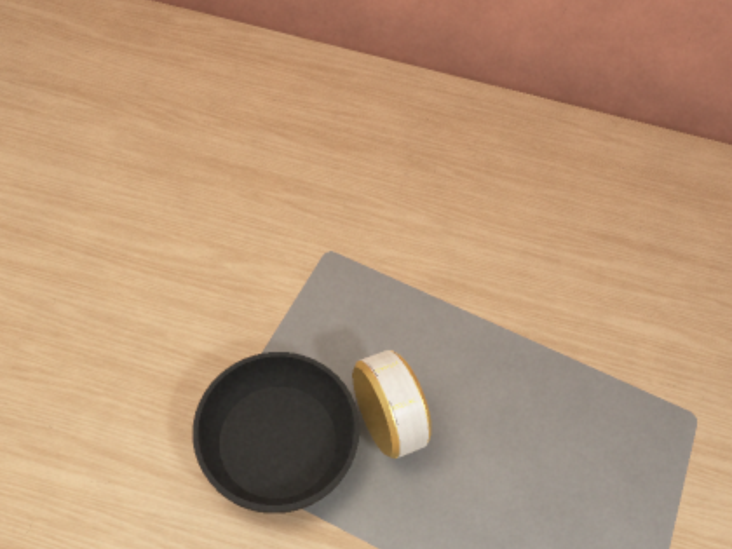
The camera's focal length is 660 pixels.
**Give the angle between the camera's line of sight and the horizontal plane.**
around 57°

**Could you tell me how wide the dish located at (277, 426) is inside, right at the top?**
around 0.13 metres

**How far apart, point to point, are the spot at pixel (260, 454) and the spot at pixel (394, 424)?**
around 0.13 metres

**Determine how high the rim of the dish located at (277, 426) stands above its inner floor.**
around 0.03 metres

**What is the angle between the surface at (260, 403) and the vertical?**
around 90°

